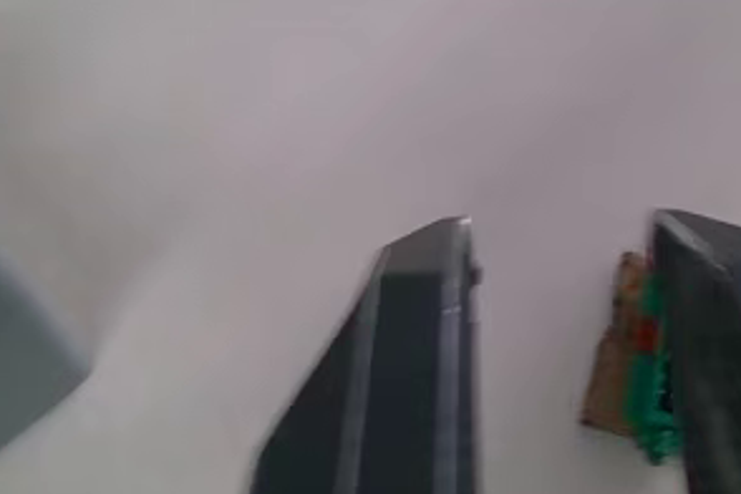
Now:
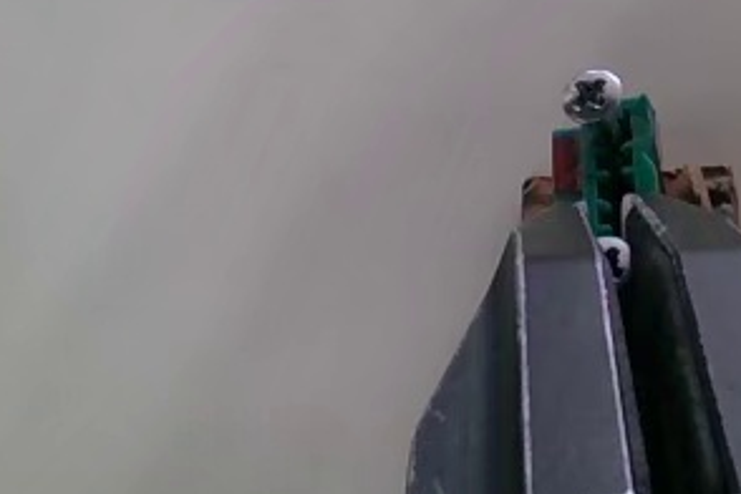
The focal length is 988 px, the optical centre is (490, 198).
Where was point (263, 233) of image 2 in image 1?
[501, 225]
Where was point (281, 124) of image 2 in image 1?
[524, 167]
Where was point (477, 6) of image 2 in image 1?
[652, 141]
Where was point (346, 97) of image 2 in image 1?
[565, 165]
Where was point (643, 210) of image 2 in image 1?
on the gripper
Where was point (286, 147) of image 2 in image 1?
[524, 181]
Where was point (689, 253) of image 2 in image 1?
on the gripper
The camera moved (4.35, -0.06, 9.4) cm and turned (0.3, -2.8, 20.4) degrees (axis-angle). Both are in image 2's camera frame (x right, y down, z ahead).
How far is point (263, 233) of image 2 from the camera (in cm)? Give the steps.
In image 1: (501, 225)
Lens distortion: small
Without the rotation = (501, 225) rotated by (-0.3, 2.8, -20.4) degrees = (558, 216)
Shift in x = 558 - 263 = 295 px
Pixels from centre = 558 - 490 = 68 px
Depth = (focal length · move right - pixels from centre · move ahead) / shift = (988 · 4.35 - 68 · 9.4) / 295 = (4297.8 - 639.2) / 295 = 3658.6 / 295 = 12.4 cm
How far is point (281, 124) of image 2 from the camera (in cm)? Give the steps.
In image 1: (524, 167)
Lens distortion: small
Without the rotation = (524, 167) rotated by (-0.3, 2.8, -20.4) degrees = (559, 154)
Shift in x = 559 - 281 = 278 px
Pixels from centre = 559 - 490 = 69 px
Depth = (focal length · move right - pixels from centre · move ahead) / shift = (988 · 4.35 - 69 · 9.4) / 278 = (4297.8 - 648.6) / 278 = 3649.2 / 278 = 13.1 cm
